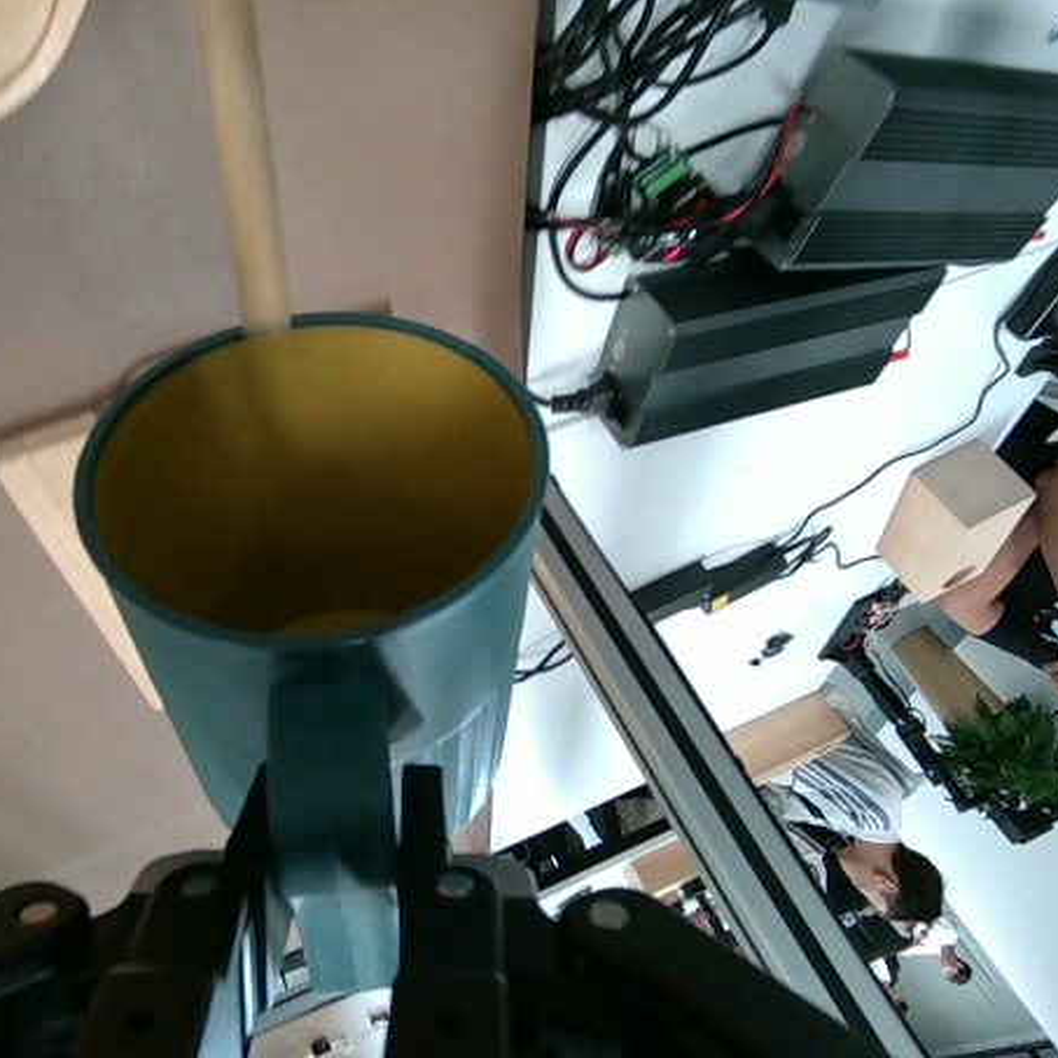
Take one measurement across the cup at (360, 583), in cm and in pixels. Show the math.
Real size ≈ 11.0 cm
Opposite edges: (239, 330), (472, 814)
Size in the image = √((472 - 239)² + (814 - 330)²) = 537 px
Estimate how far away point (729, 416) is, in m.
0.690
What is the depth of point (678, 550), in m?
0.969
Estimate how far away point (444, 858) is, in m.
0.126
